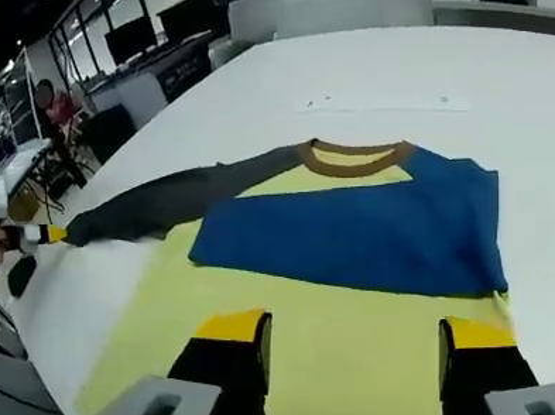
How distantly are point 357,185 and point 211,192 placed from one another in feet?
0.621

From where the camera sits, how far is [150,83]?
6.454 feet

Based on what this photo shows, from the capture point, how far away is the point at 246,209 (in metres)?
0.336

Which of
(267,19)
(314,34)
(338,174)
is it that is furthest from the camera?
(267,19)

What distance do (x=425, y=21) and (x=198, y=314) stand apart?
269.0cm

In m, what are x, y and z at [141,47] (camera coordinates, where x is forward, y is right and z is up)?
(2.498, -1.481, 1.537)

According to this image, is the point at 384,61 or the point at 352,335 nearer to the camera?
the point at 352,335

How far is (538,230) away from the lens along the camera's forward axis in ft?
0.628

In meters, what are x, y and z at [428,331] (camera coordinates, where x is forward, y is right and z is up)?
(0.182, 0.103, -0.093)

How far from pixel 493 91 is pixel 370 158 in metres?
0.282

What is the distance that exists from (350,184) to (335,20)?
3.151 ft

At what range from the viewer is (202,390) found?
63 millimetres

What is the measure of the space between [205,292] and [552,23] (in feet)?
9.412

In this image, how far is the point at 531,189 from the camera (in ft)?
0.733

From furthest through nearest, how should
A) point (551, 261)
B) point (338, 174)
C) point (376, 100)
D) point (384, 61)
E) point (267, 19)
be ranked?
1. point (267, 19)
2. point (384, 61)
3. point (376, 100)
4. point (338, 174)
5. point (551, 261)

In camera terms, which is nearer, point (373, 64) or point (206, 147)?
point (206, 147)

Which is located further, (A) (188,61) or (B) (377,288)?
(A) (188,61)

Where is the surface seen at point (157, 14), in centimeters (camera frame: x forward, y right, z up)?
(322.8, -182.0, 250.3)

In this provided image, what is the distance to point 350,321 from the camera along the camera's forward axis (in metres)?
0.212

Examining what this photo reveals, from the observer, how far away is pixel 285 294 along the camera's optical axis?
249 millimetres

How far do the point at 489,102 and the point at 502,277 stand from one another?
32.6 cm

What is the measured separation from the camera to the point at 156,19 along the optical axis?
3.444 metres

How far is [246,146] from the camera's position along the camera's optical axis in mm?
456
